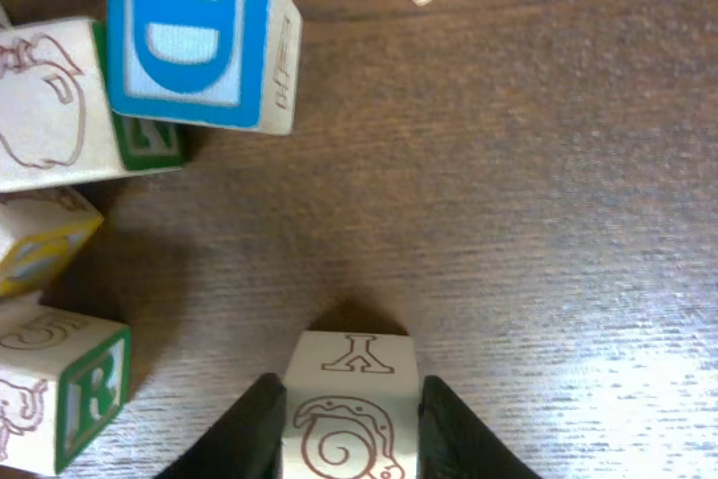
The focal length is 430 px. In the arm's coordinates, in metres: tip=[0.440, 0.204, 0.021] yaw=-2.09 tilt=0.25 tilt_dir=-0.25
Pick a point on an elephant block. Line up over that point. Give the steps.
Elephant block: at (31, 367)
Where the gripper would land: (347, 396)
Offset right in the picture ~ -0.074 m
Offset up in the picture ~ 0.004 m
Picture right, in the arm's axes = (cos(yaw), sin(yaw)) = (cos(-2.09), sin(-2.09)) = (-0.496, -0.868)
Picture up, in the arm's axes = (-sin(yaw), cos(yaw)) = (0.868, -0.496)
Move = offset right * picture right + offset up * picture up = -0.074 * (-0.496, -0.868) + 0.004 * (0.868, -0.496) = (0.040, 0.062) m
New position = tip + move = (0.440, 0.204) + (0.040, 0.062) = (0.480, 0.266) m
Length of the move = sqrt(0.040**2 + 0.062**2) = 0.074 m
Lined up already (within 0.02 m)? 0.074 >= 0.02, so no
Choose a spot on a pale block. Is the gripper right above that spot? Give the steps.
Pale block: at (4, 238)
Where the gripper would land: (347, 396)
Offset right in the picture ~ -0.074 m
Offset up in the picture ~ 0.035 m
Picture right, in the arm's axes = (cos(yaw), sin(yaw)) = (cos(-2.09), sin(-2.09)) = (-0.496, -0.868)
Picture up, in the arm's axes = (-sin(yaw), cos(yaw)) = (0.868, -0.496)
Move = offset right * picture right + offset up * picture up = -0.074 * (-0.496, -0.868) + 0.035 * (0.868, -0.496) = (0.067, 0.047) m
New position = tip + move = (0.440, 0.204) + (0.067, 0.047) = (0.507, 0.251) m
Length of the move = sqrt(0.067**2 + 0.047**2) = 0.082 m
Lined up (within 0.02 m)? 0.082 >= 0.02, so no
